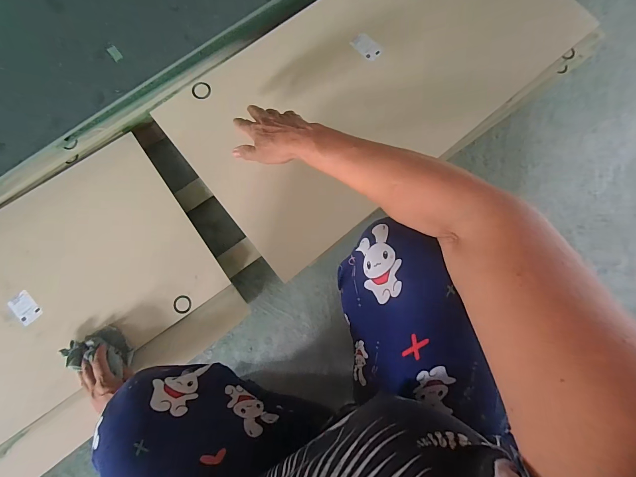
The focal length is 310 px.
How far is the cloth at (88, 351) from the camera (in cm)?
53.7
